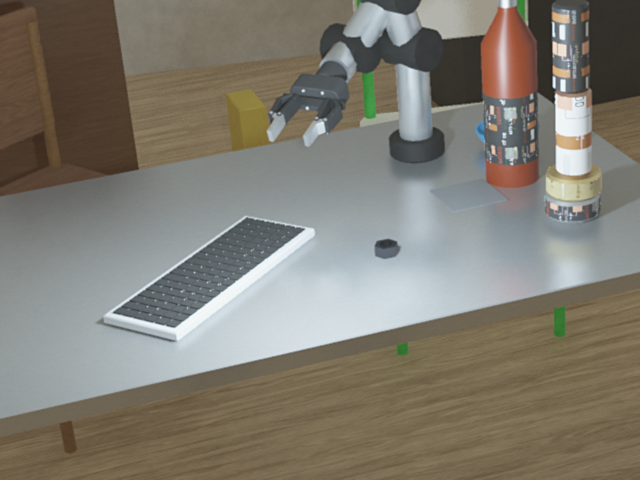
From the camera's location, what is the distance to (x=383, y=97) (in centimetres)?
506.4

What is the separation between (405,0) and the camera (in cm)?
235.8

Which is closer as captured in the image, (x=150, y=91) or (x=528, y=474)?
(x=528, y=474)

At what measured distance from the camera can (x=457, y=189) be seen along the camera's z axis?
238.3cm

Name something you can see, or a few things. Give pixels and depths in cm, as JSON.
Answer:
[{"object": "nut", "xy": [386, 248], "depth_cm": 217.5}]

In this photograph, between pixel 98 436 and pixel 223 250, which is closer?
pixel 223 250

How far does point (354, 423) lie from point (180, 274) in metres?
1.16

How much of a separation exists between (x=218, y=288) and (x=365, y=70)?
0.54 meters

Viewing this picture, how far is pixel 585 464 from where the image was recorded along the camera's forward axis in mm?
3005

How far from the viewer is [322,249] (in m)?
2.23

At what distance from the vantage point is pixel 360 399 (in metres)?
3.30

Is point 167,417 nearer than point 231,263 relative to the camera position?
No

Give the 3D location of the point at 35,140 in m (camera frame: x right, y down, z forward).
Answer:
(-0.704, -0.246, 3.611)

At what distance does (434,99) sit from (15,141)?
193.2 cm

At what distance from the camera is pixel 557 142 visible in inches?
87.25

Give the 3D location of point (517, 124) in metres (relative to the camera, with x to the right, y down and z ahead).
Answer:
(0.315, -0.184, 2.328)

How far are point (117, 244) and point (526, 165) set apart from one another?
67.0 centimetres

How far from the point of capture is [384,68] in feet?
17.51
